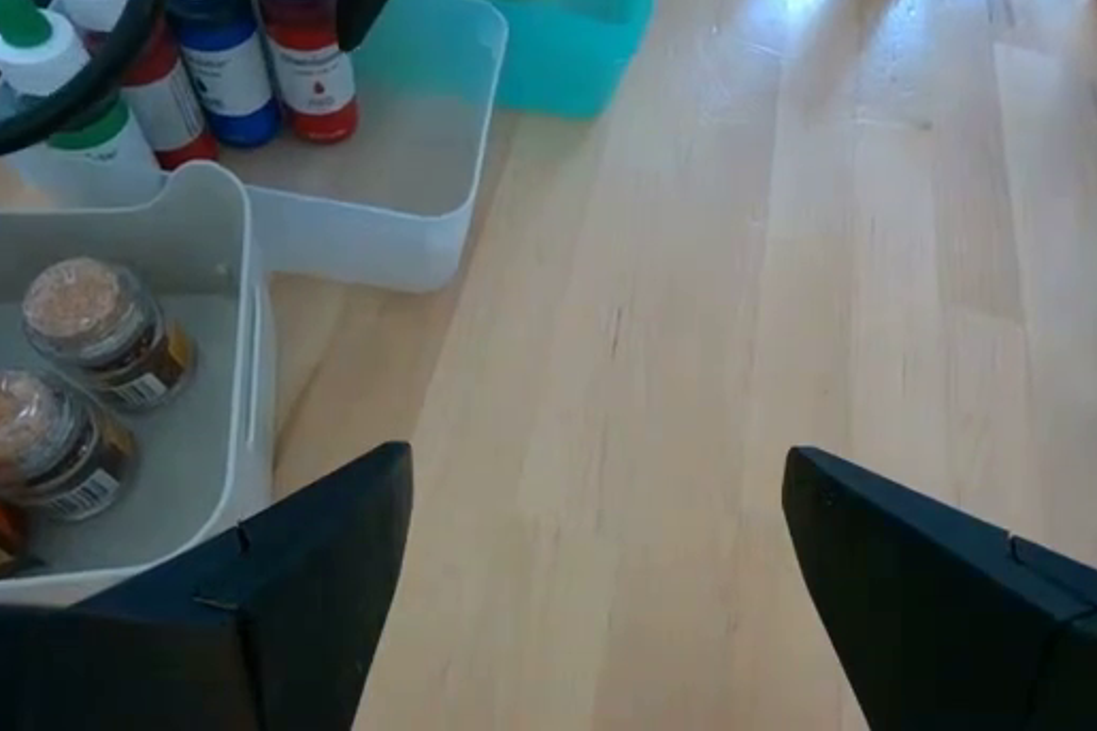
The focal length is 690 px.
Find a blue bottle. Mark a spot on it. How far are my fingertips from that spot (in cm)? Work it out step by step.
Where the fingertips would meet: at (596, 474), depth: about 11.0 cm
Blue bottle: at (211, 15), depth: about 27.4 cm
Forward = object depth - fingertip depth = 27.4 - 11.0 = 16.4 cm
Right of the fingertips: about -13.8 cm
Down from the fingertips: about -15.4 cm
Distance = sqrt(forward^2 + right^2 + down^2) = sqrt(16.4^2 + (-13.8)^2 + (-15.4)^2) = 26.4 cm
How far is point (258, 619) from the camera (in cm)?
6.0
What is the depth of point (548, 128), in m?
0.372
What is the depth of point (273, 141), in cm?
34.3
